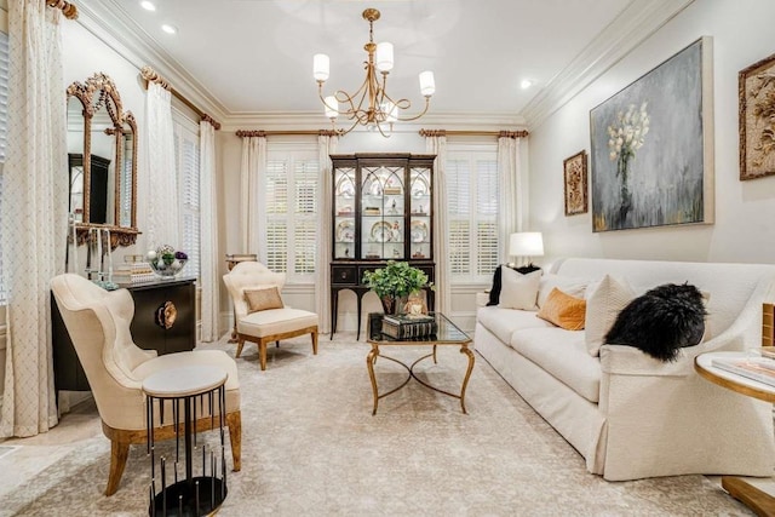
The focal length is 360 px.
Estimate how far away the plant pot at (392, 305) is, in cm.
304.1
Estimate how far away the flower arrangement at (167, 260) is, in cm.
307.4
